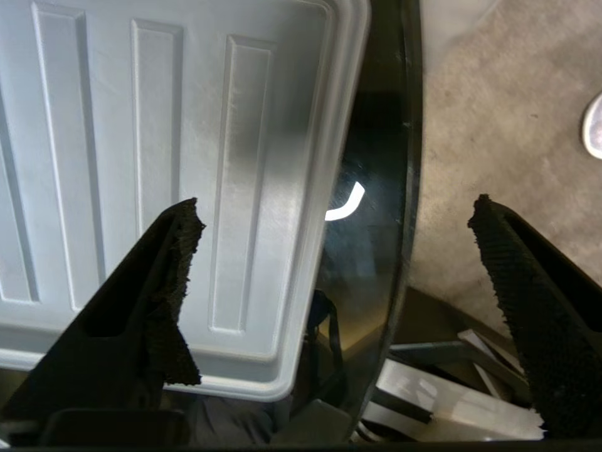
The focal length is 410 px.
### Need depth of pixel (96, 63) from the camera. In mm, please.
approximately 138 millimetres

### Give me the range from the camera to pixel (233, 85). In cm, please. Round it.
approximately 14 centimetres

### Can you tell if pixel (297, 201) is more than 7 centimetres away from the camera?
yep

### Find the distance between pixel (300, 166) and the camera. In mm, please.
approximately 156 millimetres

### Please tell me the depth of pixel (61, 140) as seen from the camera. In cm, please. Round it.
approximately 15 centimetres

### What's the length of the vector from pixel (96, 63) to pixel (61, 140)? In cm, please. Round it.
approximately 3 centimetres

